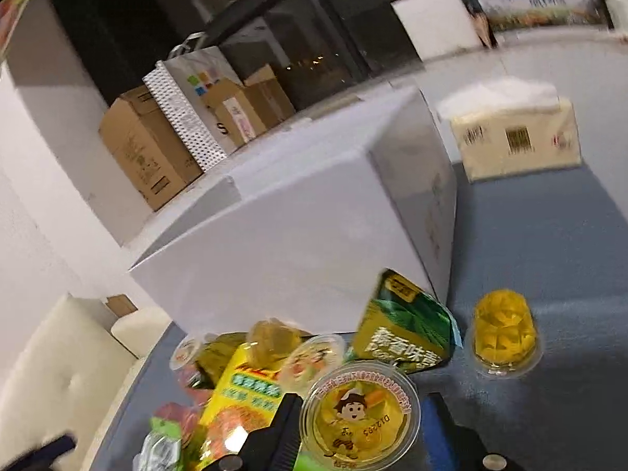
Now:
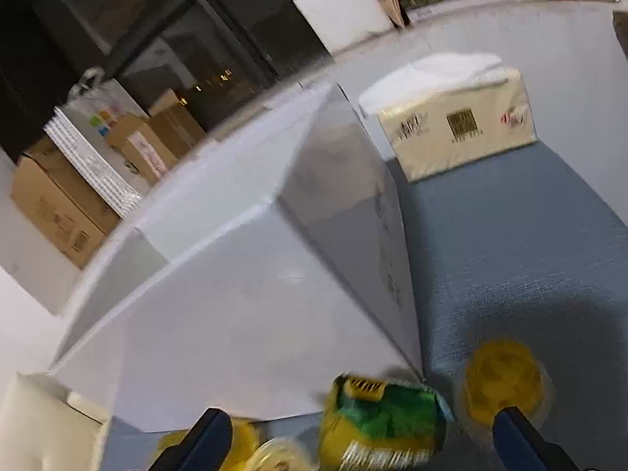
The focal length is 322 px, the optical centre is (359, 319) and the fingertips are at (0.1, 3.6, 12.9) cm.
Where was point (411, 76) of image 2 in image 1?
[480, 92]
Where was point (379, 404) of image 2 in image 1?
[408, 305]
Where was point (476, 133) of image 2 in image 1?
[529, 149]
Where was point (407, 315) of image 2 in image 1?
[442, 268]
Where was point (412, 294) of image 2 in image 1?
[450, 259]
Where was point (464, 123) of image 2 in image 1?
[520, 139]
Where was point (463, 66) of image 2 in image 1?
[523, 91]
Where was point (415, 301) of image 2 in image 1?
[451, 267]
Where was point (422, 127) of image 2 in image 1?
[484, 137]
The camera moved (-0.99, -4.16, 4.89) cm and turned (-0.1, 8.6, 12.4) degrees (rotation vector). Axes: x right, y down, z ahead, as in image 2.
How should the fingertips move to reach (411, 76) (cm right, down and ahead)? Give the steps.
Same point in image 1: (480, 92)
Lens distortion: too large to triangulate
Depth ~ 20.6 cm
Right of the camera ~ 4.3 cm
Down from the camera ~ -20.0 cm
From the fingertips = (right, down, depth) - fingertips = (4.3, -20.0, 20.6) - (0.1, 3.6, 12.9) = (4.2, -23.6, 7.7) cm
Would the fingertips close on that exact spot? no
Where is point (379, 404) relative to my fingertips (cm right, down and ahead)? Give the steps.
Same point in image 1: (408, 305)
Lens distortion: small
Without the rotation = (408, 305) rotated by (0.1, -8.6, -12.4) degrees = (356, 300)
Disparity in y = 300 - 404 = -104 px
Pixels from centre = 300 - 319 = -19 px
Depth = (focal length * move down - pixels from centre * move ahead) / disparity = (322 * (-4.16) - (-19) * 4.89) / (-104) = (-1339.52 - (-92.91)) / (-104) = -1246.61 / (-104) = 12.0 cm
Right of the camera = (x - centre x) * depth / focal length = (379 - 359) * 12.0 / 322 = 0.7 cm
Down from the camera = (y - centre y) * depth / focal length = (404 - 319) * 12.0 / 322 = 3.2 cm
From the fingertips = (right, down, depth) - fingertips = (0.7, 3.2, 12.0) - (0.1, 3.6, 12.9) = (0.6, -0.4, -0.9) cm
Would the fingertips close on that exact spot? yes
